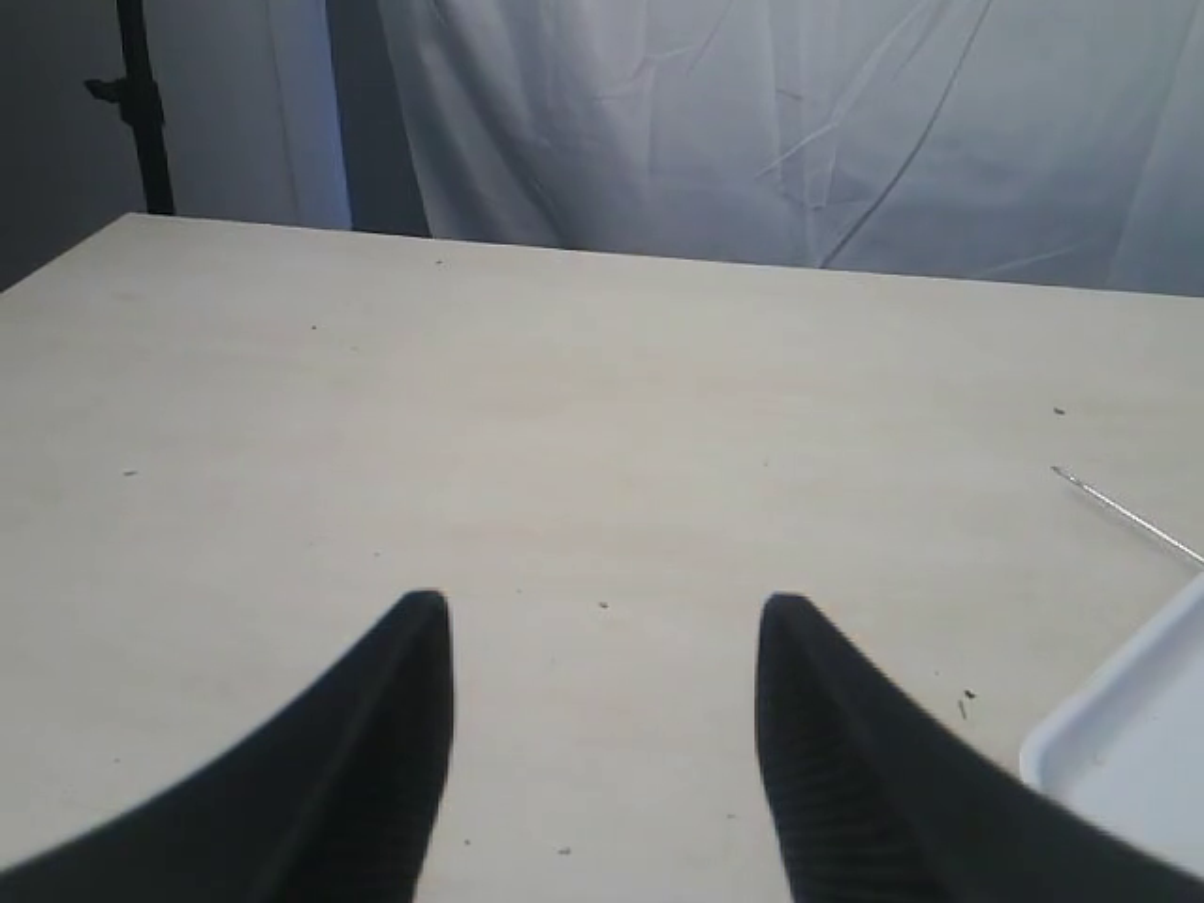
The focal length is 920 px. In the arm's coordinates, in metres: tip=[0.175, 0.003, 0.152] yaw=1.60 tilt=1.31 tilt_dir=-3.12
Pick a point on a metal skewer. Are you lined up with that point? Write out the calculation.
Metal skewer: at (1135, 518)
Going straight down, the gripper lands: below the picture
Error right in the picture ≈ 0.253 m
Error up in the picture ≈ 0.242 m
Picture right, in the arm's axes = (cos(yaw), sin(yaw)) = (cos(1.60), sin(1.60)) = (-0.029, 1.000)
Picture up, in the arm's axes = (-sin(yaw), cos(yaw)) = (-1.000, -0.029)
Move = error right · picture right + error up · picture up = 0.253 · (-0.029, 1.000) + 0.242 · (-1.000, -0.029) = (-0.249, 0.246) m
Goal = tip + move = (0.175, 0.003) + (-0.249, 0.246) = (-0.074, 0.249) m
Length of the move = √((-0.249)² + 0.246²) = 0.350 m
Lined up (within 0.02 m)? 0.350 ≥ 0.02, so no
